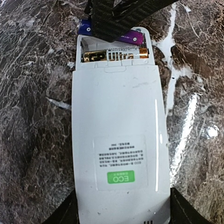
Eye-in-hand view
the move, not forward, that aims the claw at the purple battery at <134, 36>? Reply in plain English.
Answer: Move 0.2 inches to the right and 3.7 inches up to align with the purple battery at <134, 36>.
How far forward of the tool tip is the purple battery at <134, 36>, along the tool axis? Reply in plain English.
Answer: Still 1.8 inches.
